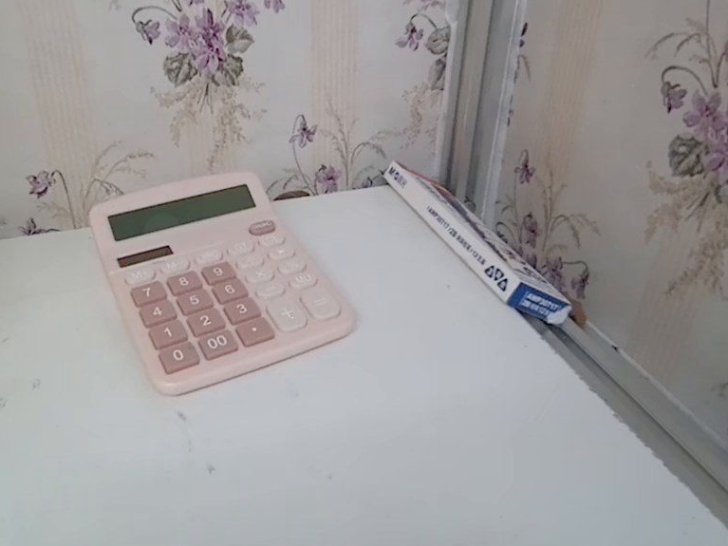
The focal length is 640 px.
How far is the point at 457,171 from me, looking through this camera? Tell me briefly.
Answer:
The depth is 57.7 centimeters.
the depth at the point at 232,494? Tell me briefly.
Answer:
Close to 26.9 centimeters.
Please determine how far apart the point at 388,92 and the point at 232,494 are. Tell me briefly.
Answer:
I'd say 36.4 centimeters.
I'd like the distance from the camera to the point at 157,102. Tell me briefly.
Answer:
Depth: 46.8 centimeters.
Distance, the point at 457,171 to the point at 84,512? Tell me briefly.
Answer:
Looks like 41.7 centimeters.
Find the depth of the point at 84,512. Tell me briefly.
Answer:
Looks like 25.4 centimeters.
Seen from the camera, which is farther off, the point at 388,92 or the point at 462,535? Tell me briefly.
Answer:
Farther: the point at 388,92
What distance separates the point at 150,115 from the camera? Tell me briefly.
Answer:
I'd estimate 47.1 centimeters.
